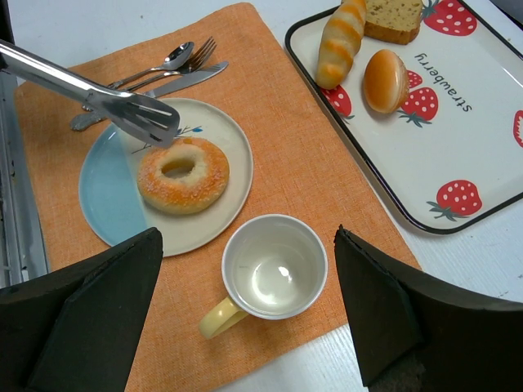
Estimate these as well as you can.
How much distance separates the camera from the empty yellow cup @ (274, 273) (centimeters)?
33.0cm.
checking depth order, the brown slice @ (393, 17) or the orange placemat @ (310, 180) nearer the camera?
The orange placemat.
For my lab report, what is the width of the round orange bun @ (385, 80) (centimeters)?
5.7cm.
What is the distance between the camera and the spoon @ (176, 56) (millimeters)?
441mm.
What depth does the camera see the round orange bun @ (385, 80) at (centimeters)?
38.0cm.
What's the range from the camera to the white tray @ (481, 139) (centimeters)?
38.7cm.
